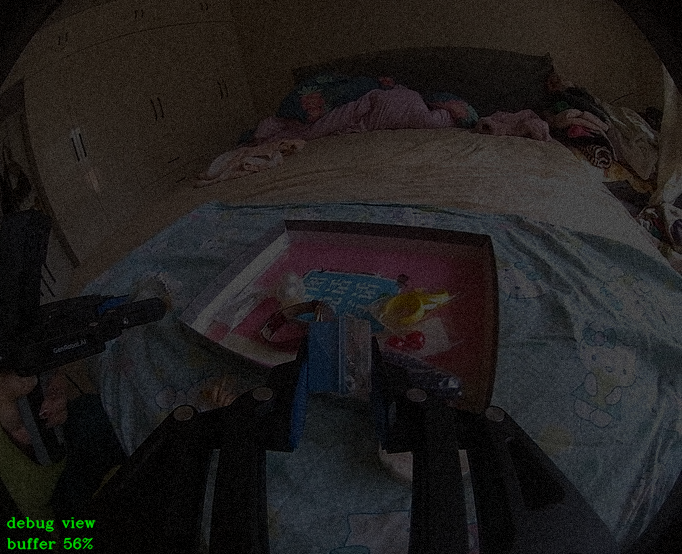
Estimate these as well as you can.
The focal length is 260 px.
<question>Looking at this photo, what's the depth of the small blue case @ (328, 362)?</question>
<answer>In this image, the depth of the small blue case @ (328, 362) is roughly 3.8 inches.</answer>
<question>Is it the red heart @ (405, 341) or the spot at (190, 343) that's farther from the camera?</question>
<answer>Depth comparison of the red heart @ (405, 341) and the spot at (190, 343): the farther is the spot at (190, 343).</answer>
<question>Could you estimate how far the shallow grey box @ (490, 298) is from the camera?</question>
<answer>The camera is separated from the shallow grey box @ (490, 298) by 8.7 inches.</answer>
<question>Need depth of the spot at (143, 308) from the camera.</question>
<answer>The distance between the lens and the spot at (143, 308) is 6.2 inches.</answer>
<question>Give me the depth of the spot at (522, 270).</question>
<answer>Measured from the camera, the spot at (522, 270) is 10.5 inches away.</answer>
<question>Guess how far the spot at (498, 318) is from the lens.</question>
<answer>The spot at (498, 318) appears at a camera distance of 7.1 inches.</answer>
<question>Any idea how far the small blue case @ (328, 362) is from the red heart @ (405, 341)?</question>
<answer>Between the small blue case @ (328, 362) and the red heart @ (405, 341), the distance is 4.8 inches.</answer>
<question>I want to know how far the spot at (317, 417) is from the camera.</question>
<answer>Relative to the camera, the spot at (317, 417) sits at a depth of 7.4 inches.</answer>
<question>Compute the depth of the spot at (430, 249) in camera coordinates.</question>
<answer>The range from the camera to the spot at (430, 249) is 12.4 inches.</answer>
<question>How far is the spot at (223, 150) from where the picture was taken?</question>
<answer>From where the picture was taken, the spot at (223, 150) is about 89.0 inches away.</answer>
